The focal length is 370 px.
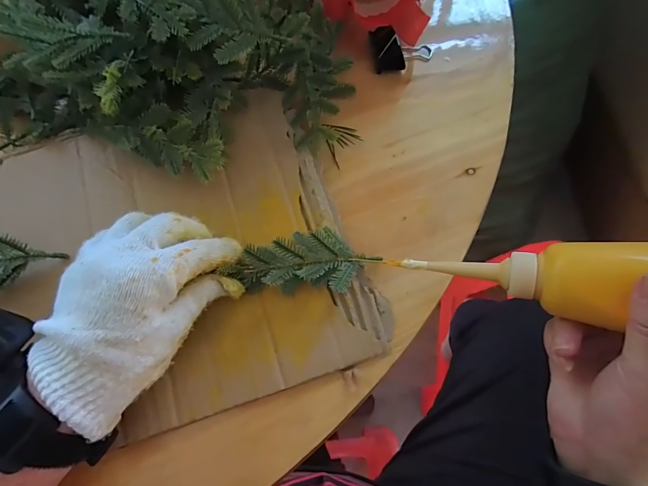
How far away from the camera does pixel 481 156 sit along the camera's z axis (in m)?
0.334

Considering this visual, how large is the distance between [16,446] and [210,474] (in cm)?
11.2

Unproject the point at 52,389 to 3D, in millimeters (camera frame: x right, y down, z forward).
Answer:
(-144, 78, 193)

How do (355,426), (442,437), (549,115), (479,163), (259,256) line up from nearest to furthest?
(259,256)
(479,163)
(442,437)
(549,115)
(355,426)

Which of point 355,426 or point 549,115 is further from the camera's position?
point 355,426

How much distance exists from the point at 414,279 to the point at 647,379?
14.7cm

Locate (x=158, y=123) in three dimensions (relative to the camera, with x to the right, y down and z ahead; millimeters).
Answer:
(-128, -93, 283)

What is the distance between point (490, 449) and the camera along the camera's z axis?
0.356 meters

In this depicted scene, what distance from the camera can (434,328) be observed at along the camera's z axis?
89.8cm

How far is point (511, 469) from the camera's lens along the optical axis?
1.102 feet

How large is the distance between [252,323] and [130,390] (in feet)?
0.290

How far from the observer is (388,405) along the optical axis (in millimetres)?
895

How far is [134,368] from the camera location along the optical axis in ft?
0.677

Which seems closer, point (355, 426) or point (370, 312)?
point (370, 312)

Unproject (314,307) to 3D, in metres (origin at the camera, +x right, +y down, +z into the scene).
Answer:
(-0.007, 0.049, 0.278)

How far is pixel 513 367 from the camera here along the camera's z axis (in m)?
0.374

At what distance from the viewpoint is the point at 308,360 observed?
267 millimetres

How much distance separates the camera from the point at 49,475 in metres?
0.208

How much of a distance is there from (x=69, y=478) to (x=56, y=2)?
0.360 meters

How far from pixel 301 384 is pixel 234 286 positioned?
86 millimetres

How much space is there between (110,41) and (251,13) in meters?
0.103

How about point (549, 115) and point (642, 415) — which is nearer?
point (642, 415)

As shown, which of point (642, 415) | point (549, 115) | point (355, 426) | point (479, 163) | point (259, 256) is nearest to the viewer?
point (642, 415)
